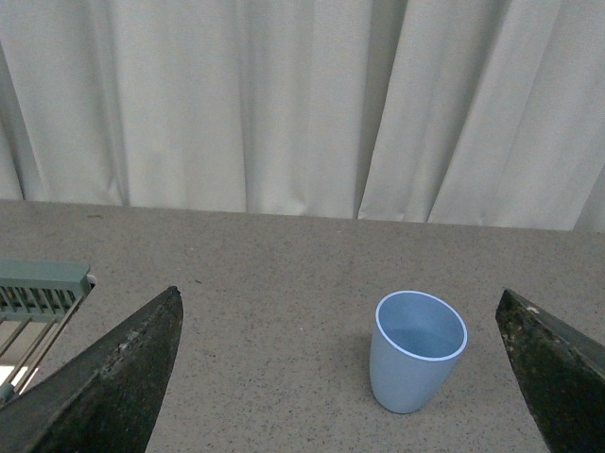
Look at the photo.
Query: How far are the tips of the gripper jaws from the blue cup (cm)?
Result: 31.2 cm.
